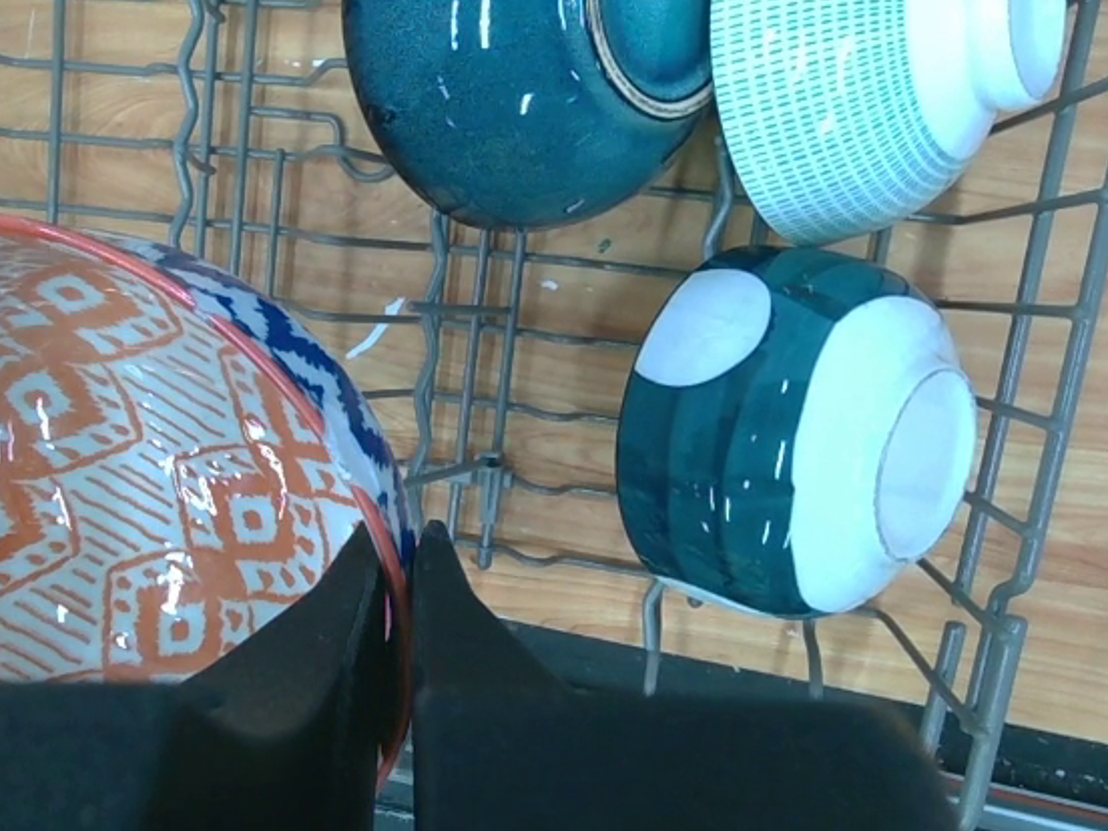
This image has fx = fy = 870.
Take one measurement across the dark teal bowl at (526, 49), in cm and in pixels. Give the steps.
Physical size ≈ 9.9 cm
Edge pixels: (354, 87), (709, 87)
Size in pixels = 709 − 354 = 355 px
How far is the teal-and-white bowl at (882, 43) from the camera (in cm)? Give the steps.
Physical size ≈ 8.1 cm
Edge pixels: (717, 96), (1042, 96)
Size in pixels = 1042 − 717 = 325 px
Depth = focal length × physical size / size in pixels = 870 × 8.1 / 325 = 21.7 cm
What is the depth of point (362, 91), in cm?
24.7
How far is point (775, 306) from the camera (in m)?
0.228
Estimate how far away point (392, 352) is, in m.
0.350
